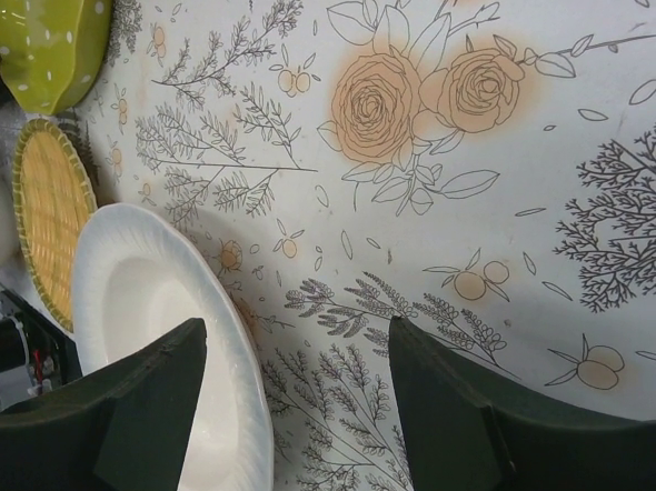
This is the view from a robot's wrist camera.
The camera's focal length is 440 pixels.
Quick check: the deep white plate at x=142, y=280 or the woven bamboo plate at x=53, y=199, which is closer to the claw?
the deep white plate
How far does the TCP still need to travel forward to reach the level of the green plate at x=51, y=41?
25.7 cm
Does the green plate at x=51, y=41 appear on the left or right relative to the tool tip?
left
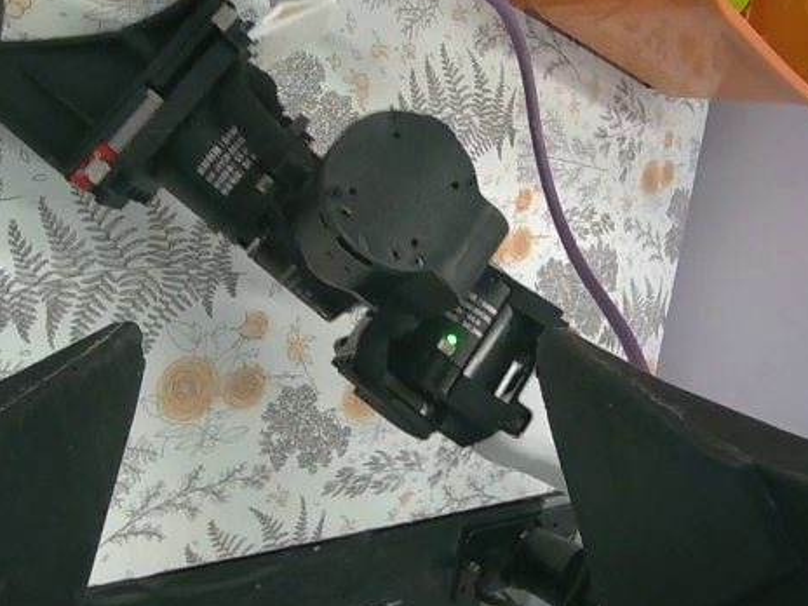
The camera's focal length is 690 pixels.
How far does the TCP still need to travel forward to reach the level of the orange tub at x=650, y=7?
34.2 cm
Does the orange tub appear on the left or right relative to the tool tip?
right
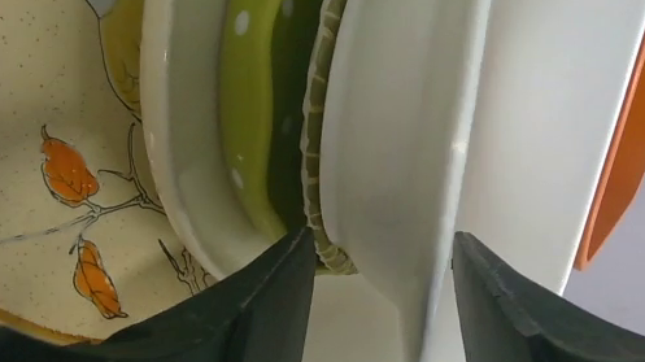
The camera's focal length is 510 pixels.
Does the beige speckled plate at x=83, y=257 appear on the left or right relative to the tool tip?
left
